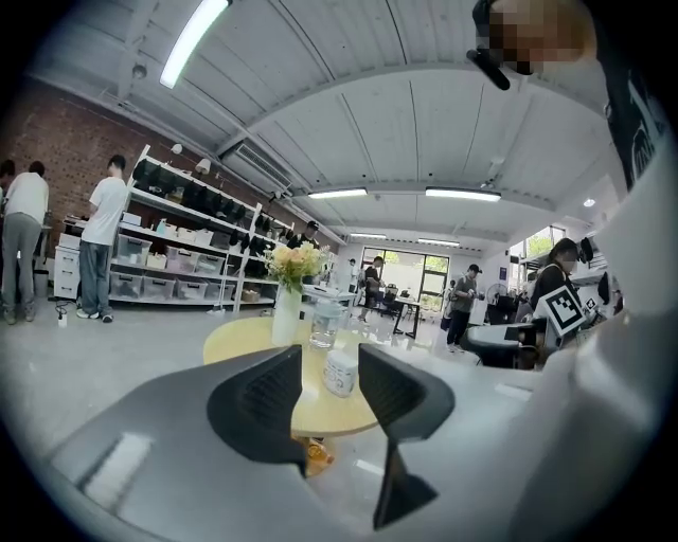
The container at (340, 372) appears at a camera distance of 0.27 m.
The depth of the point at (417, 291) is 5.21 m.
When the point at (432, 169) and the point at (256, 281) are compared by camera distance, the farther is the point at (256, 281).
Between the point at (265, 175) and the point at (288, 190), the greater distance from the camera belongs to the point at (288, 190).
The z-distance from the camera to the point at (343, 144) is 2.06 m.
A straight line from the point at (432, 169) to the container at (340, 372) would be 3.00 m long.
Along the camera's viewing axis, the point at (332, 175) is 2.89 m out.
